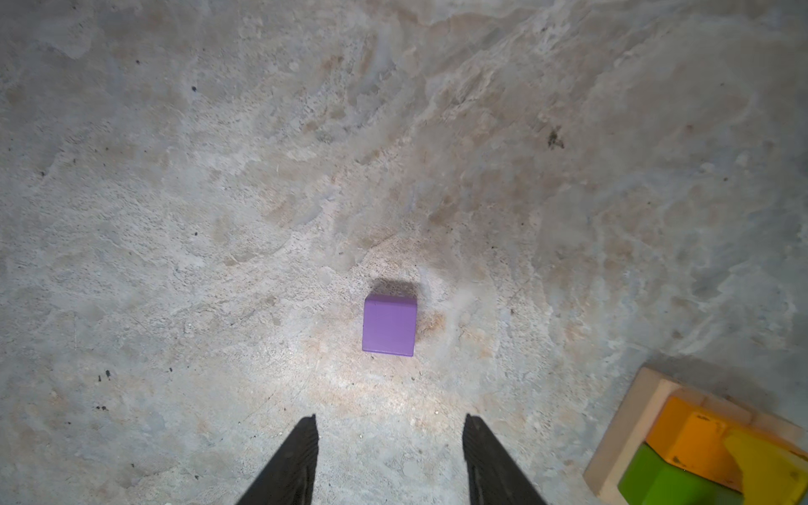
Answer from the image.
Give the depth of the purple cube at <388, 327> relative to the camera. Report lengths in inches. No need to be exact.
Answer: Approximately 6 inches
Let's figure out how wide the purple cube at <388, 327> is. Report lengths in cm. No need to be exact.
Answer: Approximately 3 centimeters
